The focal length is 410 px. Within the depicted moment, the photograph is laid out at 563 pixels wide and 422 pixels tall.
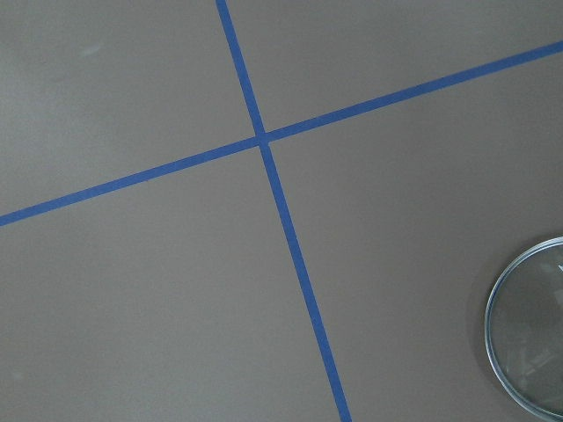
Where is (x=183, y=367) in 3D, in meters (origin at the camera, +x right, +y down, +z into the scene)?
(-0.097, 0.153, 0.405)

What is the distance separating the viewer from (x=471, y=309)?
0.39 m

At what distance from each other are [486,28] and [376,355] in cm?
33.6

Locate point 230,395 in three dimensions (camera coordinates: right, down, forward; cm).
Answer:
(-5.1, 17.9, 40.1)

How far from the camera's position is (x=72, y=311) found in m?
0.41

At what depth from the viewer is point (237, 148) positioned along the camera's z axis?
1.344 feet

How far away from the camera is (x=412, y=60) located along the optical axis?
0.40 m

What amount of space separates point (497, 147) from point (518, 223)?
76 mm

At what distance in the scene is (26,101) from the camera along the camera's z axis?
42.7 cm

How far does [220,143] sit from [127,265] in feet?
0.51

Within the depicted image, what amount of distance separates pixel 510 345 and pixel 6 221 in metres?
0.52

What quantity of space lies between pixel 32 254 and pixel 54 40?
8.88 inches

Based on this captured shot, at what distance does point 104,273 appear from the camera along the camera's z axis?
0.41 metres

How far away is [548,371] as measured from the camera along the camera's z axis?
38.1 cm

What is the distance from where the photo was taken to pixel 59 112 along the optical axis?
0.42 m

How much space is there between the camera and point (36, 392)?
41.4cm

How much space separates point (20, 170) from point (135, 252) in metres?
0.15

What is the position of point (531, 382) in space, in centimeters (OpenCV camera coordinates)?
(23.5, 16.0, 38.2)
